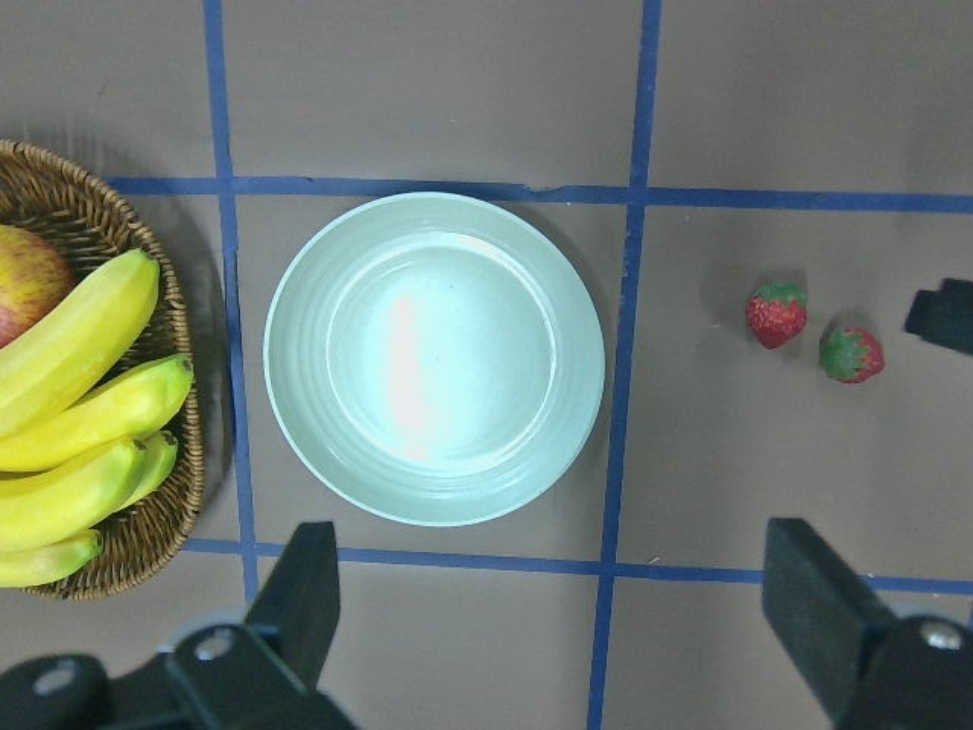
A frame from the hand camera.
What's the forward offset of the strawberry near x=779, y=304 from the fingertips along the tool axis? 9.5 inches.
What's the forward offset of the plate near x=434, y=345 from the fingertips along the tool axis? 10.6 inches.
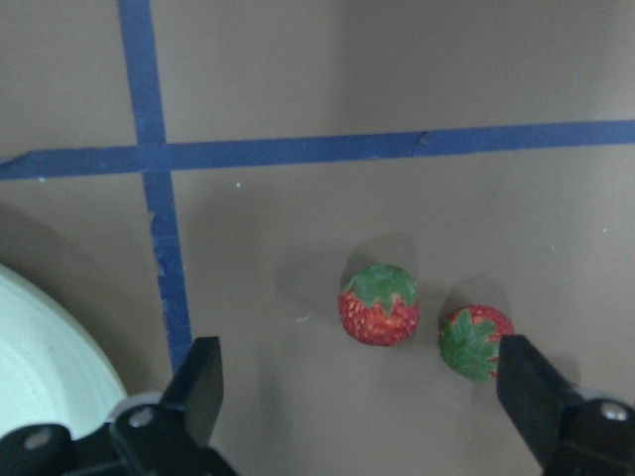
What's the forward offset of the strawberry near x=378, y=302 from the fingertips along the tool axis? 0.6 inches.
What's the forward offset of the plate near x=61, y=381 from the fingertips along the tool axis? 0.5 inches.
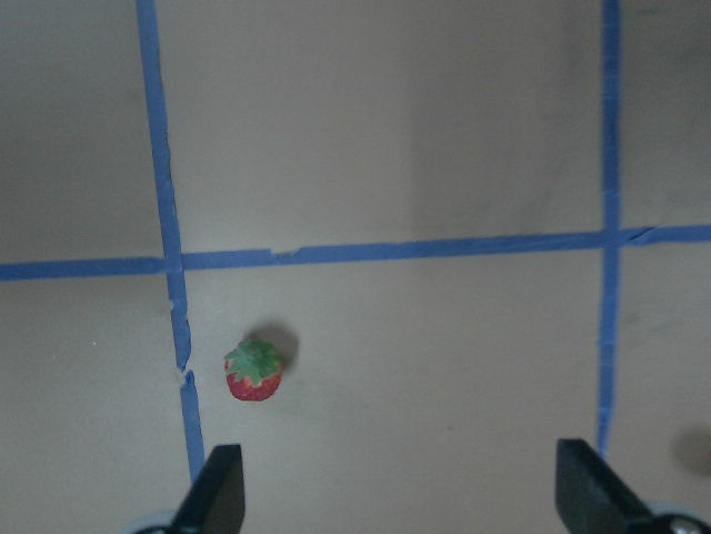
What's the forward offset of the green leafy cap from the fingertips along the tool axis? 4.3 inches.
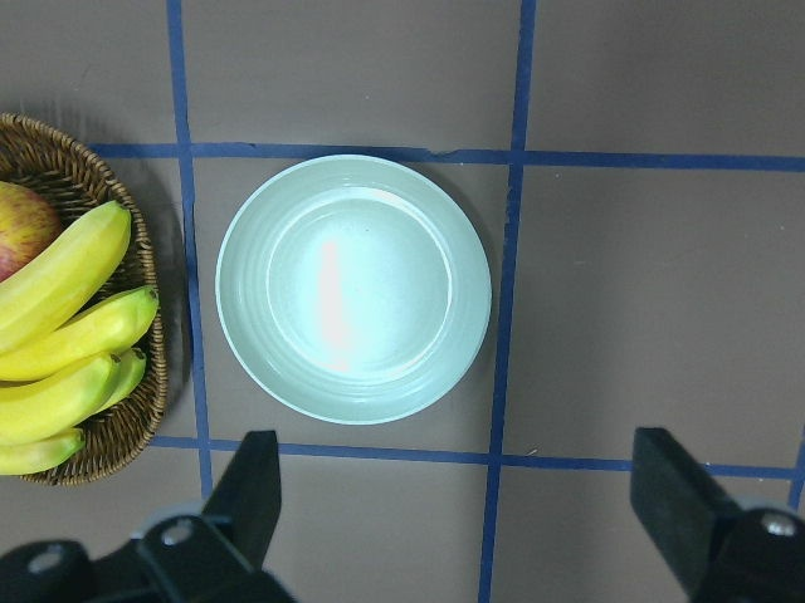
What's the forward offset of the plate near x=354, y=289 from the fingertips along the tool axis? 11.0 inches.
